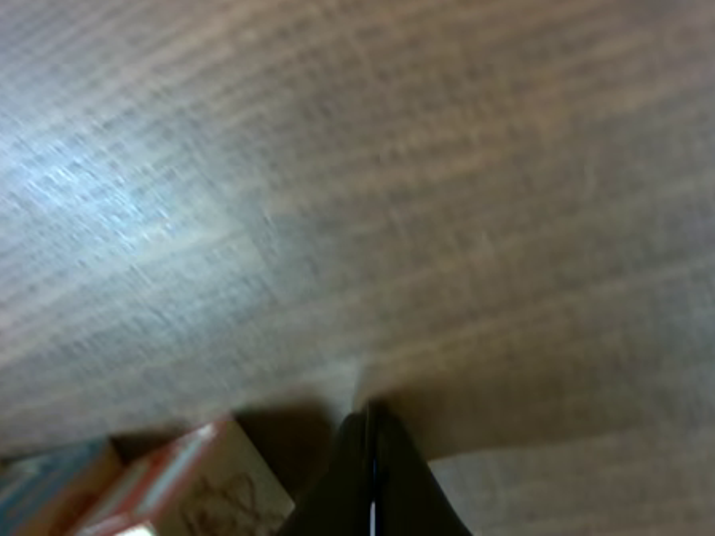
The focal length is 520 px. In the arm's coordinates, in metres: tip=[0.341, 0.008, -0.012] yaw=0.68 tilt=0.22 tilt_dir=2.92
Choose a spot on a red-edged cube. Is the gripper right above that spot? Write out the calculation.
Red-edged cube: pixel (181, 480)
Where the gripper would land: (375, 429)
Error right in the image ≈ -0.030 m
Error up in the image ≈ -0.002 m
Image right, in the arm's axes = (cos(yaw), sin(yaw)) = (cos(0.68), sin(0.68)) = (0.778, 0.629)
Image up, in the arm's axes = (-sin(yaw), cos(yaw)) = (-0.629, 0.778)
Move = error right × image right + error up × image up = -0.030 × (0.778, 0.629) + (-0.002) × (-0.629, 0.778) = (-0.022, -0.020) m
Target = tip + move = (0.341, 0.008) + (-0.022, -0.020) = (0.319, -0.012) m
Distance to move = √((-0.022)² + (-0.020)²) = 0.030 m
Lined up (within 0.02 m)? 0.030 ≥ 0.02, so no
